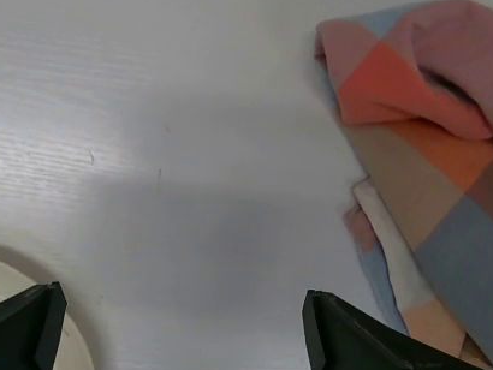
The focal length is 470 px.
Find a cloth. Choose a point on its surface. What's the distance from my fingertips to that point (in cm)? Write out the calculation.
Where the fingertips would meet: pixel (180, 299), depth: about 14.9 cm
Cloth: pixel (459, 97), depth: about 27.1 cm
Forward = object depth - fingertip depth = 27.1 - 14.9 = 12.2 cm
Right of the fingertips: about 15.7 cm
Down from the fingertips: about -10.3 cm
Total distance = sqrt(forward^2 + right^2 + down^2) = sqrt(12.2^2 + 15.7^2 + (-10.3)^2) = 22.4 cm
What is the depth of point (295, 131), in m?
0.31
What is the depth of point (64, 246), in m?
0.31
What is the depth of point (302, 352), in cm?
34.3
